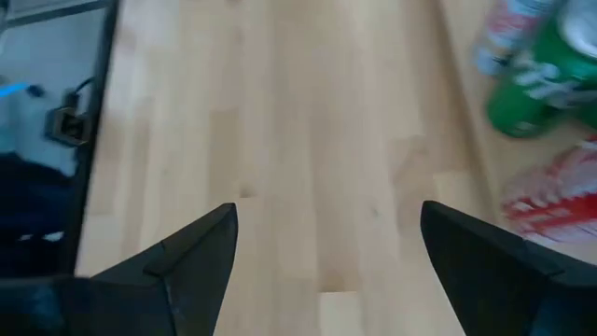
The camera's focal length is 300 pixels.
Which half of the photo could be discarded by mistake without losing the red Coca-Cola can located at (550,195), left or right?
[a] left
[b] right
[a]
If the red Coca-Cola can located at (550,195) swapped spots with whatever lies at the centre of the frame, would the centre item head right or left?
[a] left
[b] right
[b]
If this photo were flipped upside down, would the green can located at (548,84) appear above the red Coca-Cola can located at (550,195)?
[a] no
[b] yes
[a]
